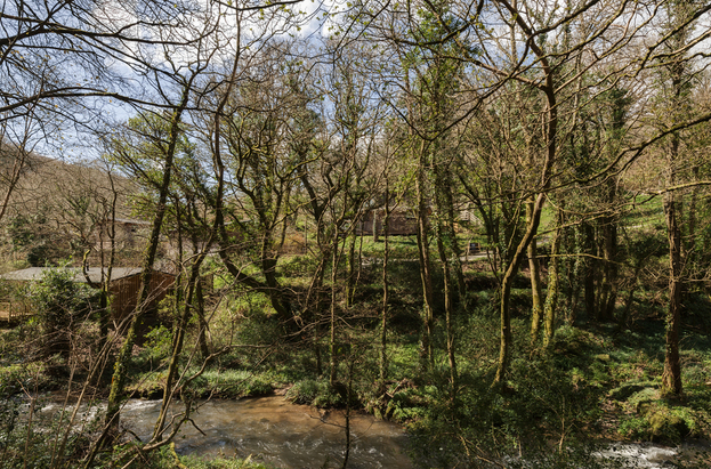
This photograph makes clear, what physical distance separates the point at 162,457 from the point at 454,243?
9437mm

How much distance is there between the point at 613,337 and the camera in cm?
1245

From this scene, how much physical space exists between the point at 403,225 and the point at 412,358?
48.2 ft

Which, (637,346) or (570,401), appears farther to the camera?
(637,346)

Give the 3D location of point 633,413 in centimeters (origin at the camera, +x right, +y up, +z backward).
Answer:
(661, -426, -828)

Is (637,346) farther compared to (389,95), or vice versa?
(637,346)

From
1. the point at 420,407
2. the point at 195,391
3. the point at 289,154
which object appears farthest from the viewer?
the point at 289,154

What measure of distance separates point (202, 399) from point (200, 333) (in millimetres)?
7935

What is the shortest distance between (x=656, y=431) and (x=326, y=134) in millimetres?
10868

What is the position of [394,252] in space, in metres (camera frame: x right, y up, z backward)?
(1.93, -0.93, -17.61)

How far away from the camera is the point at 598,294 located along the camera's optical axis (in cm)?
1384

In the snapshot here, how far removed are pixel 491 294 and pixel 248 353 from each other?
10087 mm

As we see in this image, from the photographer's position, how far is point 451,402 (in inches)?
246

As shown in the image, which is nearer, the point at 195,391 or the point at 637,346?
the point at 195,391

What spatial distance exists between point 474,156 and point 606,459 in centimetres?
1001

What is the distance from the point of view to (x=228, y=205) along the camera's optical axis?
1078 cm

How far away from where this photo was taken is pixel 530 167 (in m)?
6.01

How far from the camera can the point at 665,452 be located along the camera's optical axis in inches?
276

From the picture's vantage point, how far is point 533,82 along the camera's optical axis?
124 inches

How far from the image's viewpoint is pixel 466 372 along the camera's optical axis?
8.65m

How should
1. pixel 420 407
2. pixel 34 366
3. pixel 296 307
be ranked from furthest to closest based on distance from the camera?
pixel 296 307, pixel 420 407, pixel 34 366

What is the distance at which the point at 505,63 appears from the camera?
6.44 metres

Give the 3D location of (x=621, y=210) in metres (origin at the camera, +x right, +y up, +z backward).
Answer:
(3.28, 0.29, -4.38)
